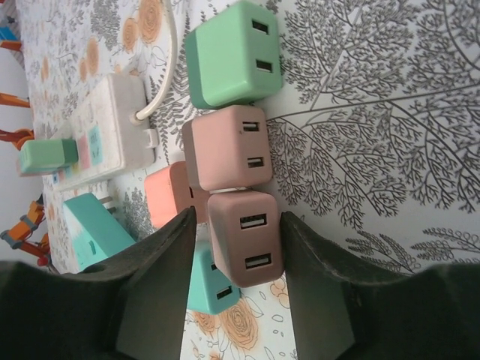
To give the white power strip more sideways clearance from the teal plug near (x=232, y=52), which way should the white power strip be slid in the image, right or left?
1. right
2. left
2
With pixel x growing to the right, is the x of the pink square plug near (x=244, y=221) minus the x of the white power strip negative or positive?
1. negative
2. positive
2
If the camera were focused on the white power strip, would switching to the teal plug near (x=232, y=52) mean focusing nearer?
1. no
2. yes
2
